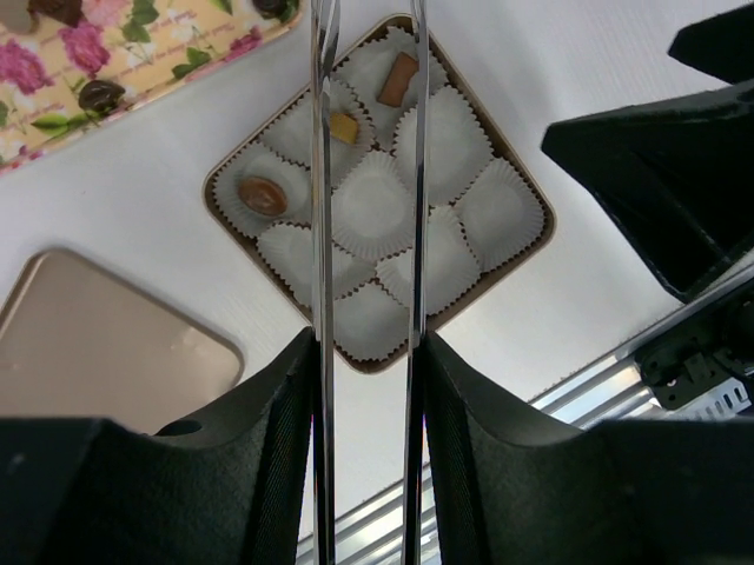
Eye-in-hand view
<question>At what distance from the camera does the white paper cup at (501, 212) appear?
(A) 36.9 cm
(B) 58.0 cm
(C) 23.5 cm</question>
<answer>A</answer>
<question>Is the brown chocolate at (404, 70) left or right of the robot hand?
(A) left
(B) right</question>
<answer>B</answer>
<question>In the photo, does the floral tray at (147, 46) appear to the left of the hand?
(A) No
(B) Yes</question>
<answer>B</answer>
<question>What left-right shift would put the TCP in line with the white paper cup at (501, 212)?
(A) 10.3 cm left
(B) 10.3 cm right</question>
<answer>B</answer>
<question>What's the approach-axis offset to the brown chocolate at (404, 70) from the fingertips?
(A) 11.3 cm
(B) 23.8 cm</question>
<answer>B</answer>
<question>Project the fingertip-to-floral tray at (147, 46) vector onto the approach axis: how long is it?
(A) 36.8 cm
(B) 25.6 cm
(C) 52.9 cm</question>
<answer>B</answer>
